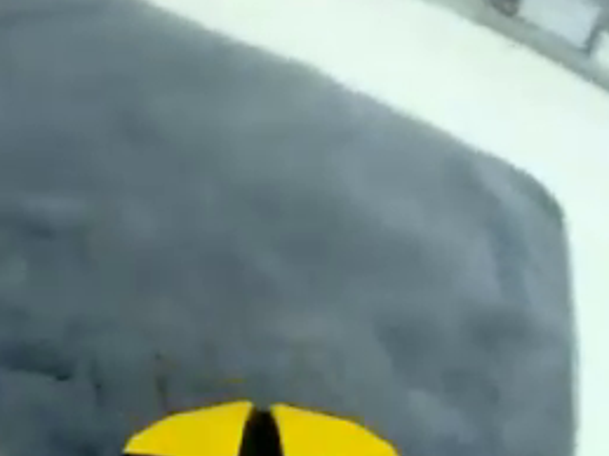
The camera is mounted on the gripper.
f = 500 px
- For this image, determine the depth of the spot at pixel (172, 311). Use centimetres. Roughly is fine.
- I'd estimate 15 cm.
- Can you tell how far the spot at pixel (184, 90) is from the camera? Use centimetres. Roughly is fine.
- Looks like 27 cm.
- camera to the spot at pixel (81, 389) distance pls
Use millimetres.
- About 117 mm from the camera.
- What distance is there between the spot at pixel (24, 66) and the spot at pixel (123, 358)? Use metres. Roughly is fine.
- Close to 0.20 m.
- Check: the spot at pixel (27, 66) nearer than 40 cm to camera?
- Yes.
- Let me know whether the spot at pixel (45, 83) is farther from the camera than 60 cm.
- No.
